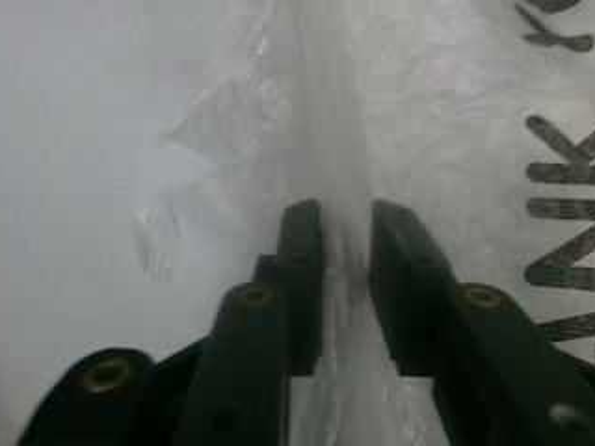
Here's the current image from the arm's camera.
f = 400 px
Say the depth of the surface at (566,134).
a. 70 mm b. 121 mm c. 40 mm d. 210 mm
b. 121 mm
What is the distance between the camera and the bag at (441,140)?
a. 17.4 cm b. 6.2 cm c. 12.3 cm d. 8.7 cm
c. 12.3 cm
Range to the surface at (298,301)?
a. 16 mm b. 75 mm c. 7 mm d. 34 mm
b. 75 mm
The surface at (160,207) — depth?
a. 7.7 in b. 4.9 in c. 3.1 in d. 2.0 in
b. 4.9 in
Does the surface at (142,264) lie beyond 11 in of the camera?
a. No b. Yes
a. No
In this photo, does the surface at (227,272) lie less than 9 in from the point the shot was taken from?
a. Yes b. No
a. Yes
